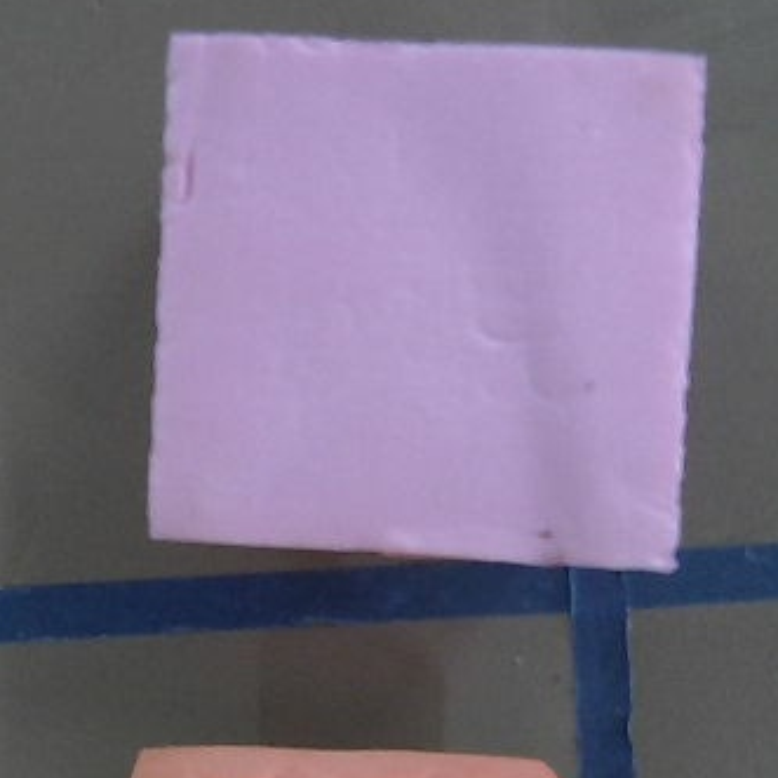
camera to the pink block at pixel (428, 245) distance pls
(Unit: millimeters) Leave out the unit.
125

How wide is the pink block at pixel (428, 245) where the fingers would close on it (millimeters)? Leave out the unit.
61

